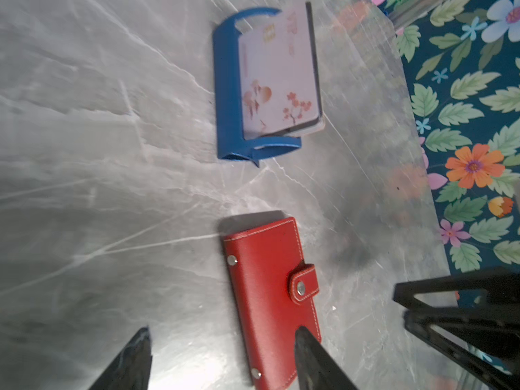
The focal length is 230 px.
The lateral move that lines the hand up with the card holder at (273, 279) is 1.3 inches to the right.
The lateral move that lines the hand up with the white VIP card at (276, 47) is 1.4 inches to the right.
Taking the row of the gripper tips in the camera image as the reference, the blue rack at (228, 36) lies above it.
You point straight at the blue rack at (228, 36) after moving 0.0 inches to the left and 4.7 inches up.
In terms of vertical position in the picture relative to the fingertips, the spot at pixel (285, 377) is further down.
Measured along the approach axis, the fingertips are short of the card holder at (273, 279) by 2.5 inches.
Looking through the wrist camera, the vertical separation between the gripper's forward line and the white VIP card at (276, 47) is 4.3 inches up.
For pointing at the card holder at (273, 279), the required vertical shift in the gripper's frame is down.
